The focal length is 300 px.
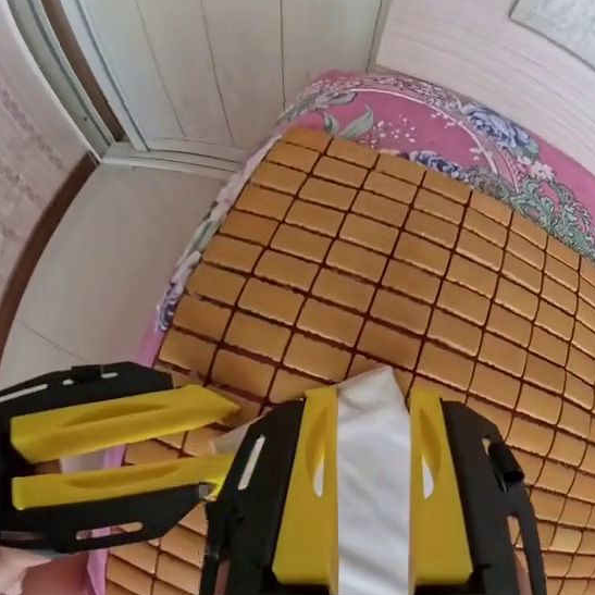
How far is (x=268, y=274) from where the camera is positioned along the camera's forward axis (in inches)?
7.98

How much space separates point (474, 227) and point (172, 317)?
0.228 m

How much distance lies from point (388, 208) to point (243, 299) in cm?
12.3

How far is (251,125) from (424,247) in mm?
727

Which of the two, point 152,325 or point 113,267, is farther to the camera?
point 113,267

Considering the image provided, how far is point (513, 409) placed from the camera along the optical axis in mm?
161

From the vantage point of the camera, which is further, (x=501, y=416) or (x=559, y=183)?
(x=559, y=183)

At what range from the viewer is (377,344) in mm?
182

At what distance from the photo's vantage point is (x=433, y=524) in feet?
0.163

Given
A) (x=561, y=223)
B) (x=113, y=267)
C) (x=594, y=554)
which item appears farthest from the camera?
(x=113, y=267)

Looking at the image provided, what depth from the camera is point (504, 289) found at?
0.640 feet

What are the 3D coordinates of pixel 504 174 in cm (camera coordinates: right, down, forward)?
(18.4, -13.2, 24.5)

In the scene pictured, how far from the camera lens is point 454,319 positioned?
18.7 centimetres

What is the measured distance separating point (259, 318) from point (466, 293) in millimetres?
141

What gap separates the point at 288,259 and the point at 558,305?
21.5cm

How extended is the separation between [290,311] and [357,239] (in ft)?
0.224

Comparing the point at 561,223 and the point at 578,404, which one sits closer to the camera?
the point at 578,404

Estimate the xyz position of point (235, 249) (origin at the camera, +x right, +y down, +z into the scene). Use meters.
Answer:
(-0.042, -0.033, 0.211)

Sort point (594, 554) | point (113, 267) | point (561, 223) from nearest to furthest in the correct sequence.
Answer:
1. point (594, 554)
2. point (561, 223)
3. point (113, 267)

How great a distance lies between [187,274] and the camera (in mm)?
214

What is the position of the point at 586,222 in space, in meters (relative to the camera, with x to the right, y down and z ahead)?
(0.291, -0.107, 0.231)

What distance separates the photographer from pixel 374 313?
19.0 centimetres

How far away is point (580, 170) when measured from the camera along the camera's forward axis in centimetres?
26.0
